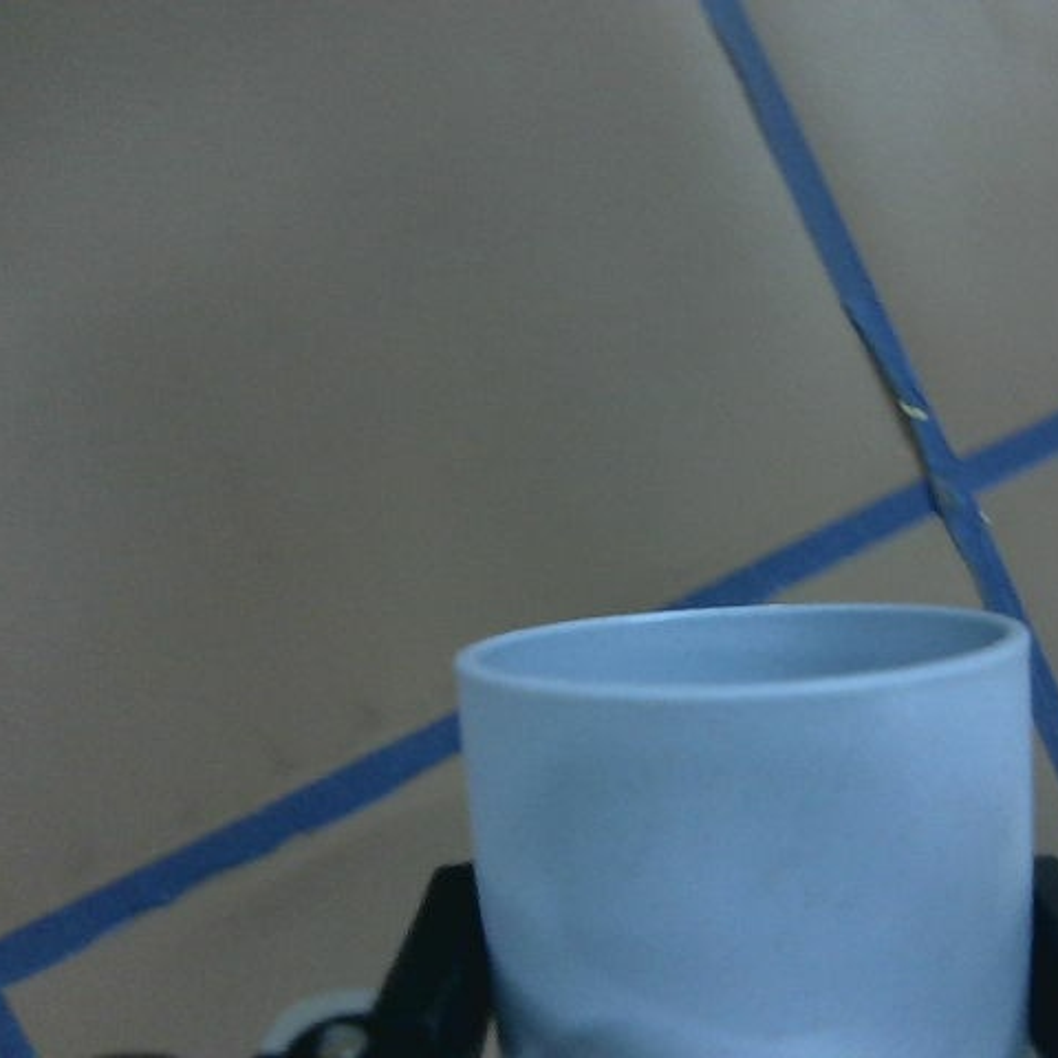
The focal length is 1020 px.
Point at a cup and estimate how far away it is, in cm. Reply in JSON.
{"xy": [754, 814], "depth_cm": 11.8}
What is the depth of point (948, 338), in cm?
24.7
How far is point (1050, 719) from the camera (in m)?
0.25
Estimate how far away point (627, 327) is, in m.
0.23
